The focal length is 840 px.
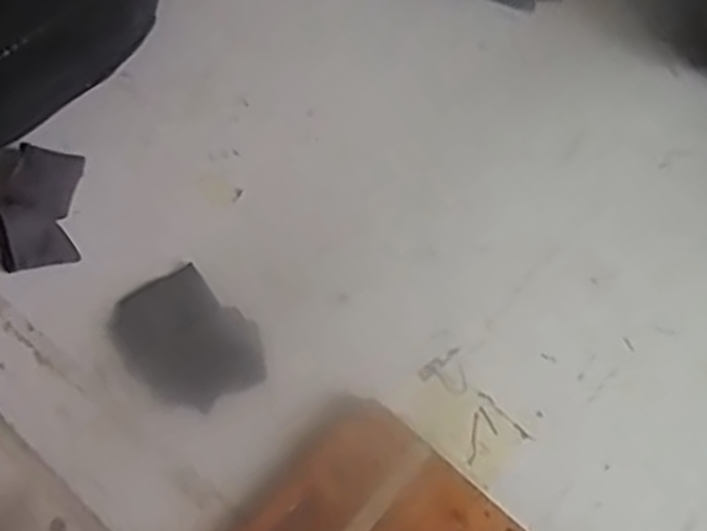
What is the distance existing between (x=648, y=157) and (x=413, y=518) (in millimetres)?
268

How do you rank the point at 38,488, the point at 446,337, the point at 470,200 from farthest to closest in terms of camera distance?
the point at 470,200
the point at 446,337
the point at 38,488

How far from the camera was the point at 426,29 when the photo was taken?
0.555 metres

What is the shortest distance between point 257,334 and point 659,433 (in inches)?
8.48

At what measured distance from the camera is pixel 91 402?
434 millimetres

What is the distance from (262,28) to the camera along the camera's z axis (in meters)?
0.543

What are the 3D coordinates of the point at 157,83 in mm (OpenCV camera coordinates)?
(-122, -113, 519)

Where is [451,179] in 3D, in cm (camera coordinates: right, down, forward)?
(5.8, -5.2, 50.7)

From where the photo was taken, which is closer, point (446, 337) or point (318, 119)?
point (446, 337)

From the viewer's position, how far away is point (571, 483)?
1.392 feet

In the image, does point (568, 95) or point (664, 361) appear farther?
point (568, 95)

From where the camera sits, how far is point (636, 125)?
0.530 m

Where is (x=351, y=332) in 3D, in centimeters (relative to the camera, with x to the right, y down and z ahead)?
(-0.1, 3.6, 45.3)

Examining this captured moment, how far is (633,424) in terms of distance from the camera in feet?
1.444

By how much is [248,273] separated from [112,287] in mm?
75

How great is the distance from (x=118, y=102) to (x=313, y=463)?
0.251 metres

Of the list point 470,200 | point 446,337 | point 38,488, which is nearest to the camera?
point 38,488

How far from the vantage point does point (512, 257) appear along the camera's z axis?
0.481 meters

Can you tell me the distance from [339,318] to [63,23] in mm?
226

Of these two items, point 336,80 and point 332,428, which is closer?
point 332,428

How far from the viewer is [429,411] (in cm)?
43.6

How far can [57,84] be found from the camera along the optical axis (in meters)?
0.480

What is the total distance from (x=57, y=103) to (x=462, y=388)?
0.937ft
